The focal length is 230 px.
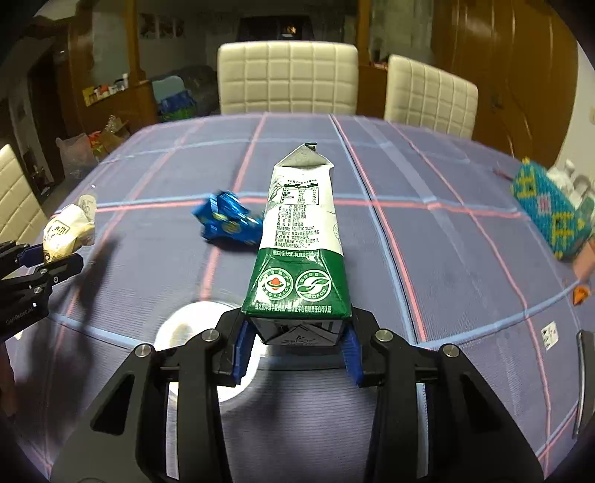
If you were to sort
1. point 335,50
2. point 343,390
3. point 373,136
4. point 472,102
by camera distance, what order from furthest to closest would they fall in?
point 472,102 → point 335,50 → point 373,136 → point 343,390

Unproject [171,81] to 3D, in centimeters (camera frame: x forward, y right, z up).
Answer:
(187.6, -143.9, 181.1)

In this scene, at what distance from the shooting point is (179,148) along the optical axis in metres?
0.349

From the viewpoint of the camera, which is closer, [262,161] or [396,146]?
[262,161]

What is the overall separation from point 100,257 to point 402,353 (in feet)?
0.867

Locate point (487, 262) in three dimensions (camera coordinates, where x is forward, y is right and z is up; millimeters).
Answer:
(184, 207, -26)

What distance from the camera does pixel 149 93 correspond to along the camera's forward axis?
149.9 cm

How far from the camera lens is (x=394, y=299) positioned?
0.160 metres

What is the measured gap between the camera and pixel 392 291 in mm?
165

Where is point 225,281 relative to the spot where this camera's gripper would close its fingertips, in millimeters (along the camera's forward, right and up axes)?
(39, -56, 4)

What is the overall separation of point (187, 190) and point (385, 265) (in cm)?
23.4

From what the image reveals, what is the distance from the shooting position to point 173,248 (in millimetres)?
188

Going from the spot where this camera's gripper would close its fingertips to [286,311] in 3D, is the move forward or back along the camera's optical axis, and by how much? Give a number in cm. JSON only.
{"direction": "back", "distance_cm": 5.4}

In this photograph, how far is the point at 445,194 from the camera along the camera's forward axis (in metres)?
0.270

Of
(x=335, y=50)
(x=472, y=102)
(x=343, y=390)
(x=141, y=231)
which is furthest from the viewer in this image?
(x=472, y=102)

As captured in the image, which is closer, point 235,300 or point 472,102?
point 235,300

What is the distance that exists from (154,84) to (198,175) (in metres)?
2.653

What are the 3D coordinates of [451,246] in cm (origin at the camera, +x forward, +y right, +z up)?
(20.0, 16.1, -0.8)

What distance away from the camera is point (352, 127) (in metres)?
0.427

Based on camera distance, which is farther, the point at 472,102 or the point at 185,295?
the point at 472,102

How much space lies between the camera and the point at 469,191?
0.285 meters

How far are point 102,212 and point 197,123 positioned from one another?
32.4 centimetres

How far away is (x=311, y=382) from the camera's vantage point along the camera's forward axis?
0.118 m

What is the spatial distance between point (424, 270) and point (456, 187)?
202mm

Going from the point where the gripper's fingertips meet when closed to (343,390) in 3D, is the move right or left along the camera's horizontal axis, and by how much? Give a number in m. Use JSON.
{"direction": "right", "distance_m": 0.027}

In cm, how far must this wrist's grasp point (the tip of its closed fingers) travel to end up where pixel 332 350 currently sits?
4.2

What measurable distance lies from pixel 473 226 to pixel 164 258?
0.342m
